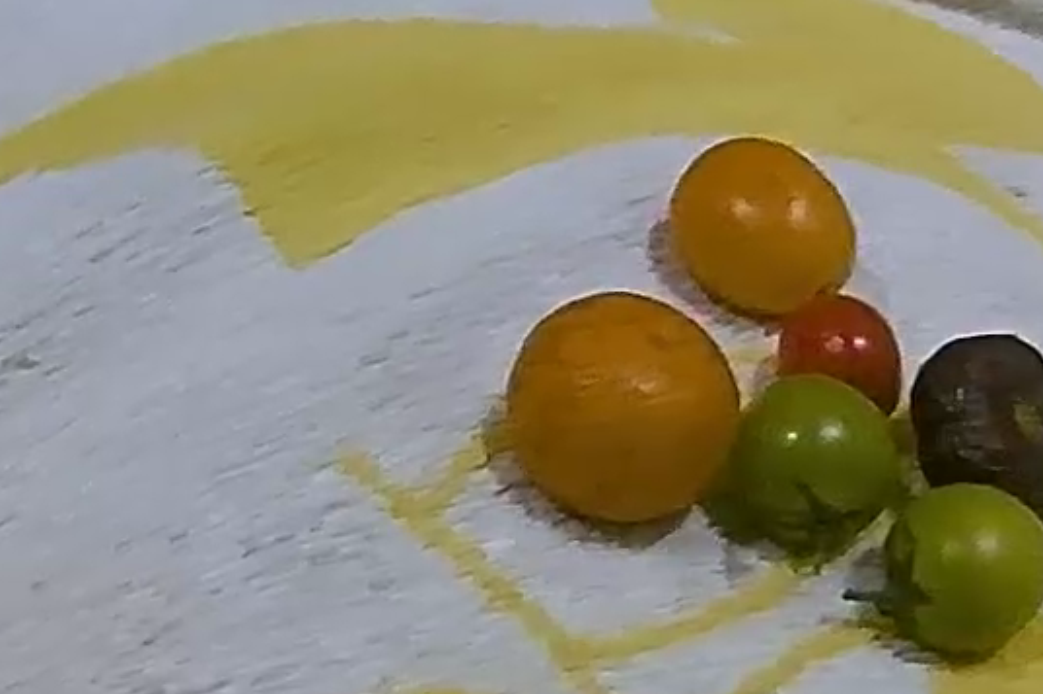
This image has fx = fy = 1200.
quick one: does the big orange at (625,397) move right or left to get to the small red tomato at (831,335)?
Answer:
right
Is the big orange at (625,397) less than 0.02 m in width? Reply YES or NO.
Answer:
NO.
